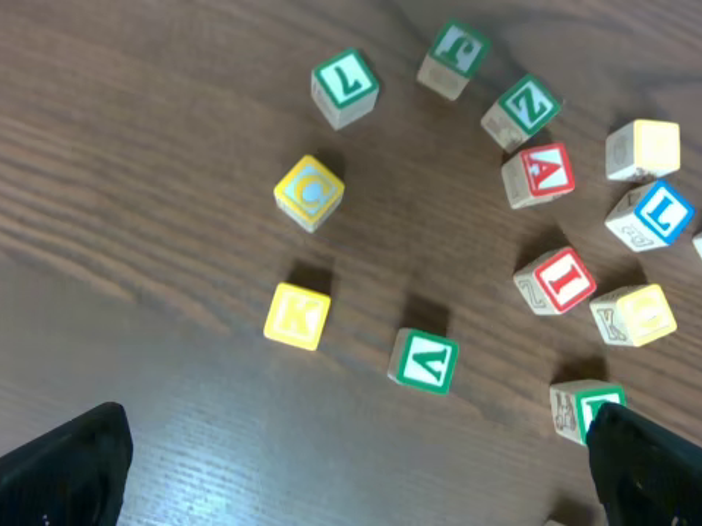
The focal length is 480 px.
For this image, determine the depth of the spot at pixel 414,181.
about 30.4 cm
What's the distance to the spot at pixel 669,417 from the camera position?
about 29.9 cm
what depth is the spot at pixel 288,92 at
about 30.4 cm
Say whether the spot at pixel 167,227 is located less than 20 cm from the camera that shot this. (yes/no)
no
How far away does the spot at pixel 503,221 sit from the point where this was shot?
about 30.5 cm
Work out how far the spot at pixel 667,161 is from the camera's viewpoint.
about 28.7 cm
